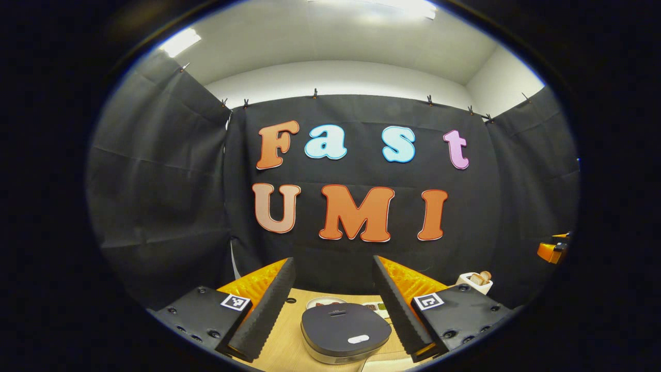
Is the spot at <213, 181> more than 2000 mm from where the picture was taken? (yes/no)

No.

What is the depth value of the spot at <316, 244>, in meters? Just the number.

0.851

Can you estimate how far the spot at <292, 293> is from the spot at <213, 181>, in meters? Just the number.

0.917

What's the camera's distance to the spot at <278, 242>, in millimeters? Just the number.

899

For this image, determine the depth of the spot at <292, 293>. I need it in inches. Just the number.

29.6

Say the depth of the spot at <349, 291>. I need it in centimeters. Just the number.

79.2

